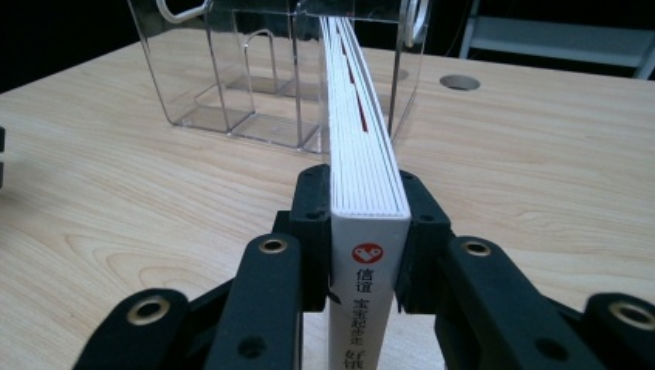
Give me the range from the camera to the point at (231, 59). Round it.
31 centimetres.

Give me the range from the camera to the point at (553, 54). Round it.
154 centimetres.

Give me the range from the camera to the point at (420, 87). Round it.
42 centimetres.

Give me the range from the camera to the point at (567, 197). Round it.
26 centimetres.

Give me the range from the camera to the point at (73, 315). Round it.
20 centimetres.

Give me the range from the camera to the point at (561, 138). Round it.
32 centimetres.

